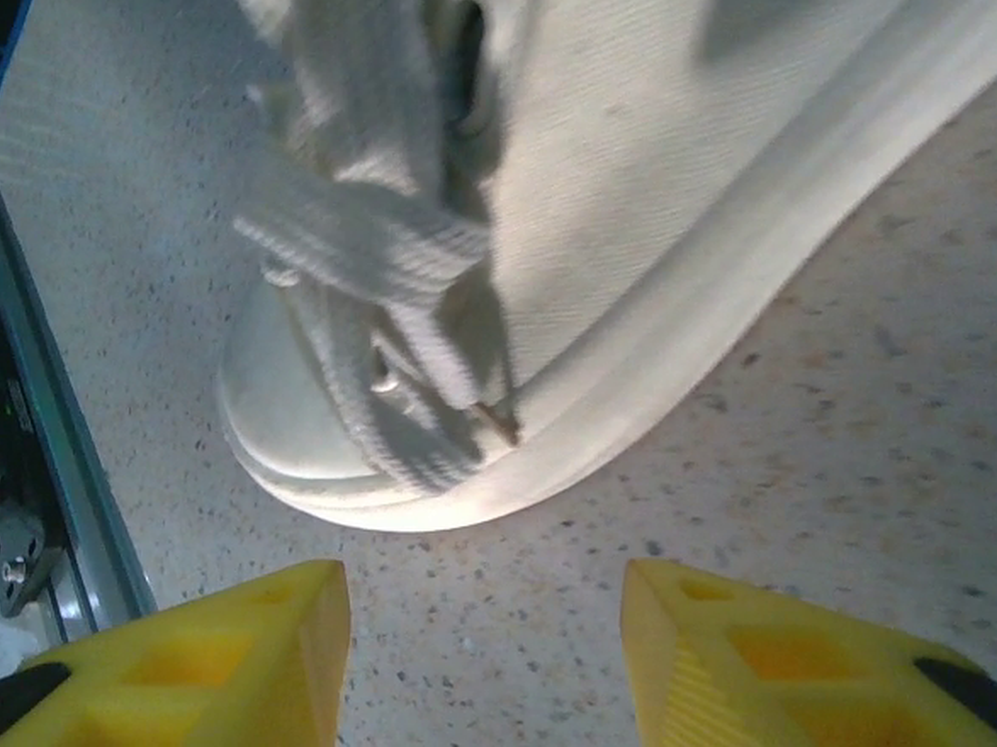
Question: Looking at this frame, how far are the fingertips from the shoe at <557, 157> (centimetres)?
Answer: 6.6 cm.

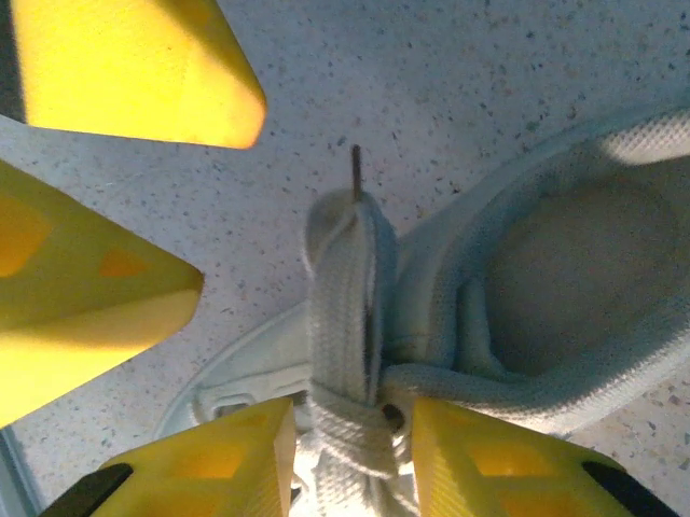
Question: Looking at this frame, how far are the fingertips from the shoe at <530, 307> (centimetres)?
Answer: 9.2 cm.

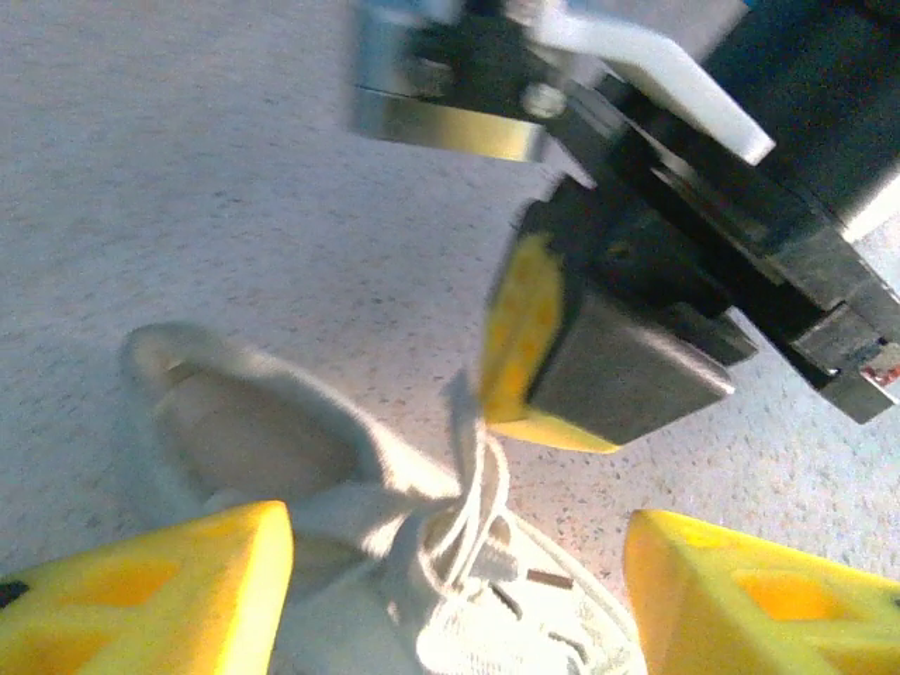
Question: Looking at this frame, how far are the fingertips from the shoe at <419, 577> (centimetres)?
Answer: 5.7 cm.

